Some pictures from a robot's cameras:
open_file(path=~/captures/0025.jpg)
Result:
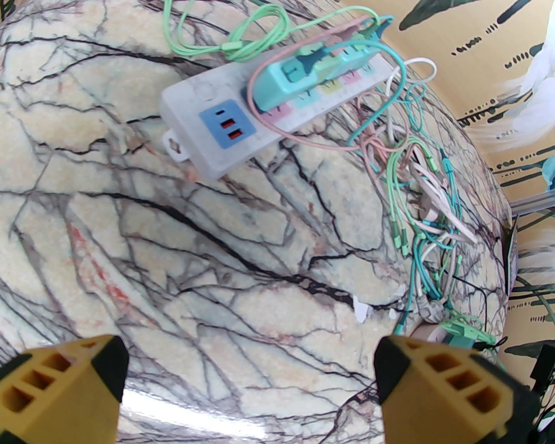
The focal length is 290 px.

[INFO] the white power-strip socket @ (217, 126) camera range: 20.2 cm.
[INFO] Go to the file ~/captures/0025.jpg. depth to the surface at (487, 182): 49.6 cm.
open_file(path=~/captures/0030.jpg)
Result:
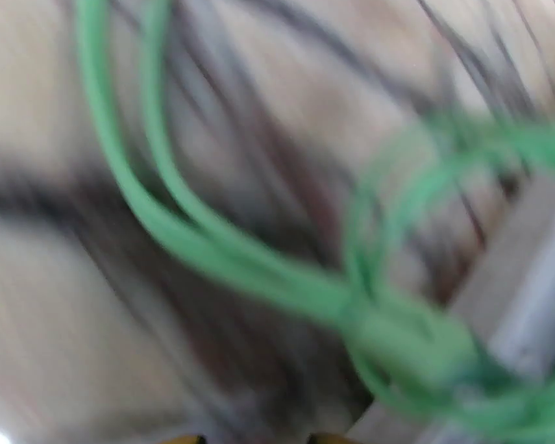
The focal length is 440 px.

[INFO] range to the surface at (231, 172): 10.4 cm.
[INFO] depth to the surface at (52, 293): 8.9 cm.
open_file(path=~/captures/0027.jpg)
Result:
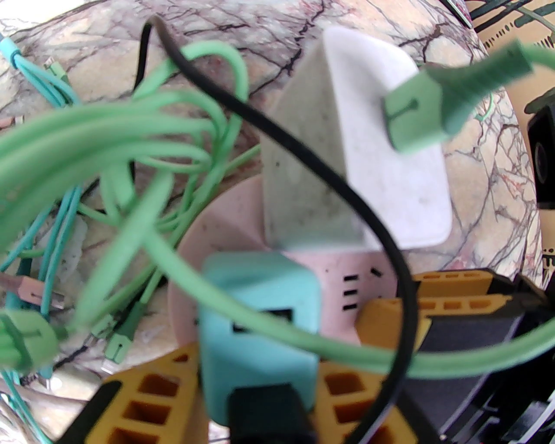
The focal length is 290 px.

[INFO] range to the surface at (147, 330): 11.7 cm.
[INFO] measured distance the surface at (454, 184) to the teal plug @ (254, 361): 20.7 cm.
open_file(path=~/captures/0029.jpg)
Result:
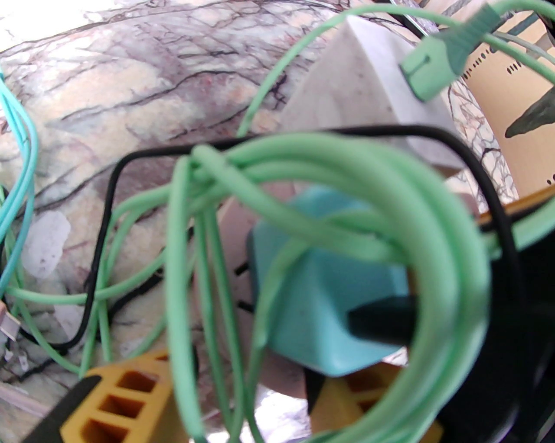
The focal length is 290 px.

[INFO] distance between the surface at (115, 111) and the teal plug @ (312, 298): 12.7 cm.
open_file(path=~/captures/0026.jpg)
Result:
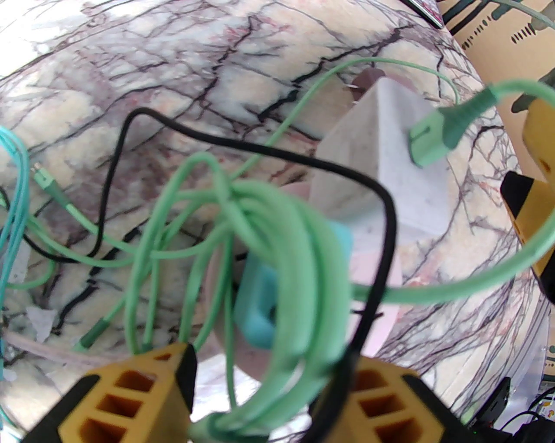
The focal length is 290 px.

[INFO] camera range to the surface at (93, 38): 14.8 cm.
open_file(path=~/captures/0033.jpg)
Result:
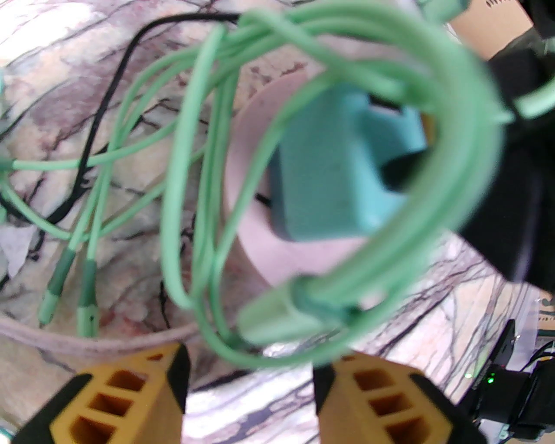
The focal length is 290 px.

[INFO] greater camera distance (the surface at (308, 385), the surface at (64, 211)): The surface at (308, 385).
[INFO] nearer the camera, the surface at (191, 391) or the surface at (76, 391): The surface at (76, 391).
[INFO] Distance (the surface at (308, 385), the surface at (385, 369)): 7.4 cm.
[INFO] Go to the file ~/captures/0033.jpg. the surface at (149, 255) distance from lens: 11.0 cm.
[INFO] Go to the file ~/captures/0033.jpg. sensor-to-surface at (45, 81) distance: 9.9 cm.
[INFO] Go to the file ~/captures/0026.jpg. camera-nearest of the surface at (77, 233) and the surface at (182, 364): The surface at (182, 364).
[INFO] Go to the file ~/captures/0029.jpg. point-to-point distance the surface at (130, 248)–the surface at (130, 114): 6.6 cm.
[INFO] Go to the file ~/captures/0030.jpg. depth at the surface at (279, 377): 10.7 cm.
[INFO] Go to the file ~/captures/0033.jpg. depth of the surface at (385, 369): 6.6 cm.
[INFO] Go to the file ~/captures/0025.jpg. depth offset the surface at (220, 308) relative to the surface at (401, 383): 13.9 cm.
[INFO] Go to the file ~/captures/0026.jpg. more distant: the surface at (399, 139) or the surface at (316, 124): The surface at (316, 124).
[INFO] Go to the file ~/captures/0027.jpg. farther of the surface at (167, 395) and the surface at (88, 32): The surface at (88, 32).
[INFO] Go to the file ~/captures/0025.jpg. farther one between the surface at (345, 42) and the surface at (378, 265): The surface at (378, 265).
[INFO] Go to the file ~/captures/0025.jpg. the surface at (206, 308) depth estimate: 20.5 cm.
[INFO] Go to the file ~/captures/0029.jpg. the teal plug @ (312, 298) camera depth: 5.3 cm.
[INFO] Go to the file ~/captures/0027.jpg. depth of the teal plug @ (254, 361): 5.3 cm.
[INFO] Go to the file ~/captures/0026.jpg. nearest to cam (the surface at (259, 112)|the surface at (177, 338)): The surface at (177, 338).
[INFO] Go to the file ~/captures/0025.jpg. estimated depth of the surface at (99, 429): 6.0 cm.
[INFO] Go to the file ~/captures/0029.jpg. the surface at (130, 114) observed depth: 12.8 cm.
